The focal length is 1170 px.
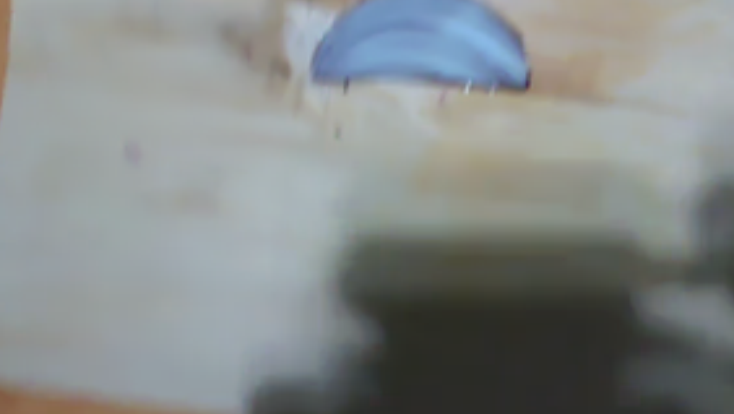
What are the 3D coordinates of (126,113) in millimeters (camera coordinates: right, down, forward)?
(-83, -32, 402)

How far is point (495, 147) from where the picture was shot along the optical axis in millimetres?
402

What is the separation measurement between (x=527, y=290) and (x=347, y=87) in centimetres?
9.4

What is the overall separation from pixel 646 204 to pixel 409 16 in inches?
4.06

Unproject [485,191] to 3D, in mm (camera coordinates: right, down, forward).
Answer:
(41, -5, 404)

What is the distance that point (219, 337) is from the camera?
41.5 centimetres

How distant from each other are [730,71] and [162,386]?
0.737ft

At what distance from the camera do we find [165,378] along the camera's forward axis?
419 mm

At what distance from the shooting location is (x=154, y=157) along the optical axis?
1.325 feet

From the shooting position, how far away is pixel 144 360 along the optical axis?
0.42 m

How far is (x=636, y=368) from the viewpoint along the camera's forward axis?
16.25 inches

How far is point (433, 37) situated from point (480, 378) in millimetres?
120

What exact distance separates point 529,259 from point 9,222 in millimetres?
182

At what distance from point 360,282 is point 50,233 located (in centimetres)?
11.0

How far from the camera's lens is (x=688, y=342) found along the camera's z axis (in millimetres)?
411

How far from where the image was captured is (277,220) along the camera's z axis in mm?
407

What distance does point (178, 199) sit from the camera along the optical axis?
406mm

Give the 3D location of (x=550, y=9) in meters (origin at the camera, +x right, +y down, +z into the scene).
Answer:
(0.061, -0.066, 0.395)
